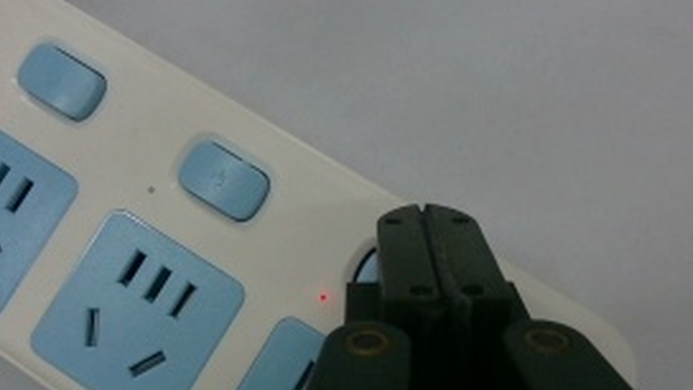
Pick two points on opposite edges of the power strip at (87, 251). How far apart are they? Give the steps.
Physical span ≈ 6.9 cm
Edge pixels: (20, 367), (191, 77)
Span in the image = √((191 − 20)² + (367 − 77)²) = 337 px
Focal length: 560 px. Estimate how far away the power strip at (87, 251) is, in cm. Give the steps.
Depth = focal length × physical span ÷ span in the image = 560 × 6.9 ÷ 337 = 11.5 cm
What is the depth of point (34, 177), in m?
0.115
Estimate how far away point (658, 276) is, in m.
0.137
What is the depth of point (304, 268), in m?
0.111
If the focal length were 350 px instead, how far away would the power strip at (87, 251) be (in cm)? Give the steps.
Depth = focal length × physical span ÷ span in the image = 350 × 6.9 ÷ 337 = 7.2 cm
